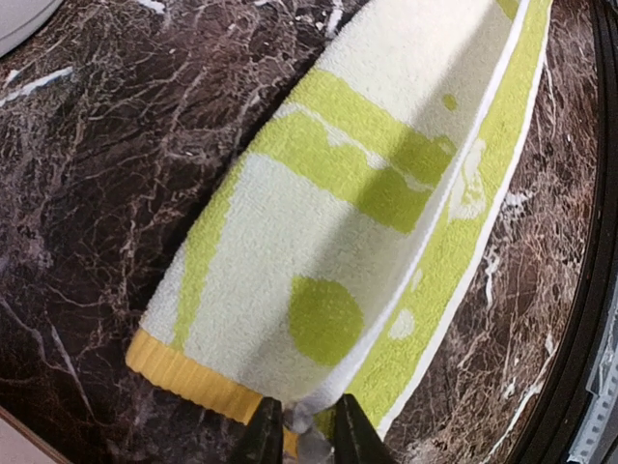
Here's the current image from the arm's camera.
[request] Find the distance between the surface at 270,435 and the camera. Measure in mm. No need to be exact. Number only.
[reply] 69
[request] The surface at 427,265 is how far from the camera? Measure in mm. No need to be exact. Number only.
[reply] 140
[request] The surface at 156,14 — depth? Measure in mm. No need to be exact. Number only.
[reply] 133
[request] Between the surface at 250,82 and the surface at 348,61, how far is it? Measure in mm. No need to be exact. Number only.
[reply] 46
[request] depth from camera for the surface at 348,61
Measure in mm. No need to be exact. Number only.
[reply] 138
